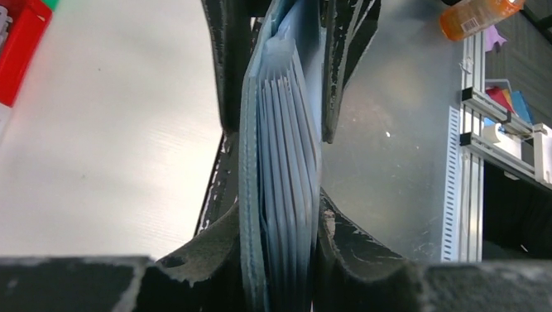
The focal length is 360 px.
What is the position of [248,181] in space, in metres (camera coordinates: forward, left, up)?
(0.091, 0.007, -0.006)

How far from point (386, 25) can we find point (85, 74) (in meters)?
0.562

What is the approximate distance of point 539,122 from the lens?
2.785m

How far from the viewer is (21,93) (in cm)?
40.2

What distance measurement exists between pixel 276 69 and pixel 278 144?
2.5 cm

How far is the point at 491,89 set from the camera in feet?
7.594

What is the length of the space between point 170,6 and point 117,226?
0.306 m

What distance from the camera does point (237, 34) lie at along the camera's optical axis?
14.2 centimetres

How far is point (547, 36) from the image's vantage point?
319.5cm

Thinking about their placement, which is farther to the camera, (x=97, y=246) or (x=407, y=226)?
(x=407, y=226)

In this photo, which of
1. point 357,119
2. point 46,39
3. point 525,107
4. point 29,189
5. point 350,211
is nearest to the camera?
point 29,189

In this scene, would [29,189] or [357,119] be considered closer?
[29,189]

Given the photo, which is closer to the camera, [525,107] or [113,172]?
[113,172]

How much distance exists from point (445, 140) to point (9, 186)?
73.5 cm

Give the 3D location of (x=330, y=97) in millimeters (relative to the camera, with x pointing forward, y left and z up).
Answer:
(142, -22, 24)

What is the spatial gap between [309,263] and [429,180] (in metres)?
0.666

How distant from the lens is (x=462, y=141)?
76.1 centimetres

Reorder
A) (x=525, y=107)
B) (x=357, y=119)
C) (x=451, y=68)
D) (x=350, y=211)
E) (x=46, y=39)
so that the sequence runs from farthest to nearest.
1. (x=525, y=107)
2. (x=451, y=68)
3. (x=357, y=119)
4. (x=350, y=211)
5. (x=46, y=39)

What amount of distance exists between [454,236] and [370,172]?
0.242 meters

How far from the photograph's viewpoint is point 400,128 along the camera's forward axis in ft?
2.232

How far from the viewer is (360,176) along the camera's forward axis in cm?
61.1

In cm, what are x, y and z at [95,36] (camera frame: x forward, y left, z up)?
(44.9, 22.5, 14.9)

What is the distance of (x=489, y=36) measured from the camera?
8.423ft
